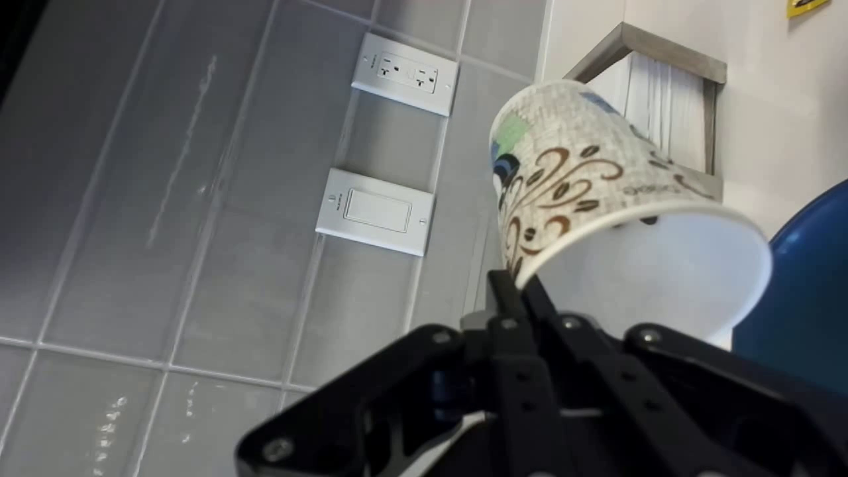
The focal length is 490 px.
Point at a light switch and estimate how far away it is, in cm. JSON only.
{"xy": [378, 211], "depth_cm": 51.7}
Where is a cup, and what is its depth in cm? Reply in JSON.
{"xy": [643, 254], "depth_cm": 19.0}
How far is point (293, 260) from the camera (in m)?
0.493
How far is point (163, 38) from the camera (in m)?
0.520
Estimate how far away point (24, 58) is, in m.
0.478
